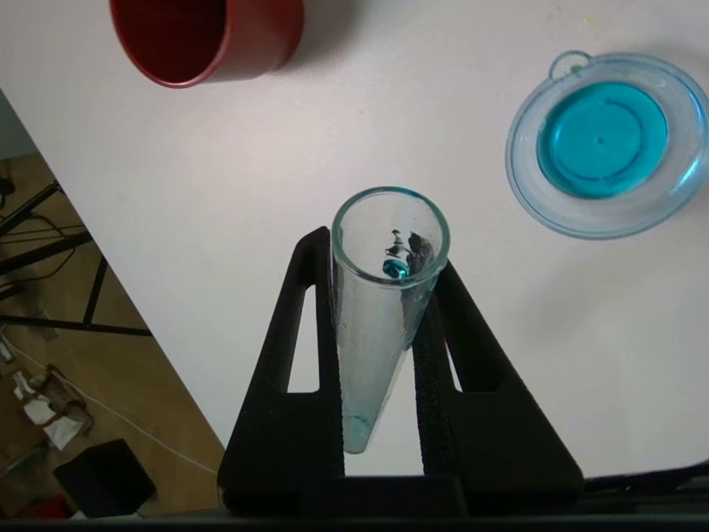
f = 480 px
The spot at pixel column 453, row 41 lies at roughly 28.3 centimeters from the camera.
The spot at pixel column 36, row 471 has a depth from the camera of 252.9 centimeters.
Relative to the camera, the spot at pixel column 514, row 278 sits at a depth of 31.8 centimeters.
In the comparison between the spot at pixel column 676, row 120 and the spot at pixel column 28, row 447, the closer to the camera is the spot at pixel column 676, row 120.
